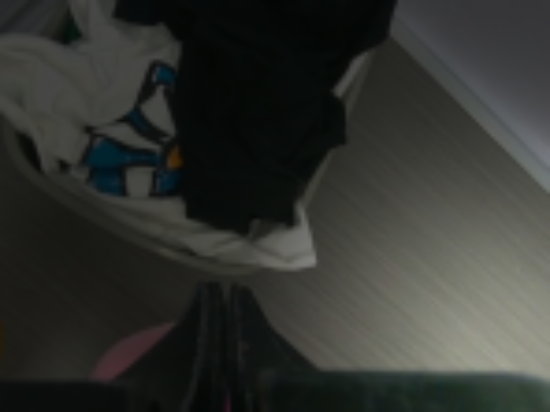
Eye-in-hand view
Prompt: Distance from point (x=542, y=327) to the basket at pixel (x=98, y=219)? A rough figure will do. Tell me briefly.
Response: Just about 20 inches.

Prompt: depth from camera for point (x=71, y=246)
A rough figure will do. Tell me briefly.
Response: 17 inches, roughly.

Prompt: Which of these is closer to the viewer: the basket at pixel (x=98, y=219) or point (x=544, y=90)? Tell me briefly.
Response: the basket at pixel (x=98, y=219)

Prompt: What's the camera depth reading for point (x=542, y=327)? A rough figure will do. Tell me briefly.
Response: The depth is 24 inches.

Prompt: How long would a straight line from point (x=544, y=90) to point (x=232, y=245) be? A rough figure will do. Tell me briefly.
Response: roughly 15 inches

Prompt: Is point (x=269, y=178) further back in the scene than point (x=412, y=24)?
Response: No.

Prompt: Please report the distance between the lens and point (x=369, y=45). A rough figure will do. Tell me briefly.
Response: 19 inches or so.

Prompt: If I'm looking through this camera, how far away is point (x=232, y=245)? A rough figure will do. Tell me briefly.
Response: I'd say 17 inches.

